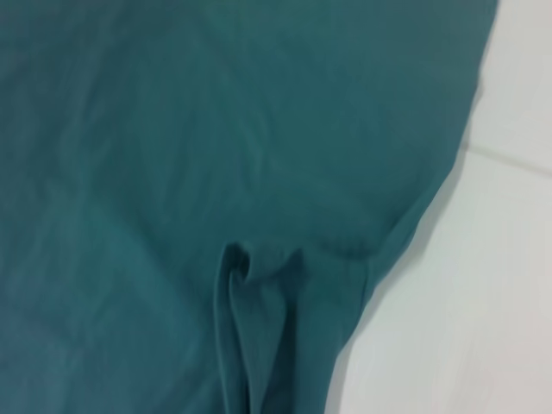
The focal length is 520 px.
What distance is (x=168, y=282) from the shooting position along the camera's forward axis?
0.988 feet

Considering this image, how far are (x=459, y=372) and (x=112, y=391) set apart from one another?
0.614 feet

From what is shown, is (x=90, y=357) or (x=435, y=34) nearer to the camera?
(x=90, y=357)

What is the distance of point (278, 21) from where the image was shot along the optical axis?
40.0 cm

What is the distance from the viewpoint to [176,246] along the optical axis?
1.023 ft

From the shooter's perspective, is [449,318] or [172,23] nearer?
[449,318]

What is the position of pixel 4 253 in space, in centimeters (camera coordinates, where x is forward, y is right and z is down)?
(30.1, -15.8, 2.6)

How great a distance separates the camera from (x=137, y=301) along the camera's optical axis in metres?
0.295

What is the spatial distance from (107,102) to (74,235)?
100 mm

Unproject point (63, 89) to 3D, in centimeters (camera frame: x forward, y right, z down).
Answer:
(35.8, -14.8, -8.1)

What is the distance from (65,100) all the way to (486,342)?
0.307m

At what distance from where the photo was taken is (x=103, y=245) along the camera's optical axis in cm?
30.8

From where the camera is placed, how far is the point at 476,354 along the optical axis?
0.978 feet

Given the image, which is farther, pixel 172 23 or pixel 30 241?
pixel 172 23

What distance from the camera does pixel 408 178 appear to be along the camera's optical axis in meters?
0.346

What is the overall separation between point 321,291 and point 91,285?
0.130 meters

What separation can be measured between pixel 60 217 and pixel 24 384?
95mm

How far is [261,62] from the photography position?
381 millimetres

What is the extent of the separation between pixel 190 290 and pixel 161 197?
0.063 m

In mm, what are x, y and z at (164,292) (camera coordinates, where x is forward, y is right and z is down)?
(298, -67, 48)

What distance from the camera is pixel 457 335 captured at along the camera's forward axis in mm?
302
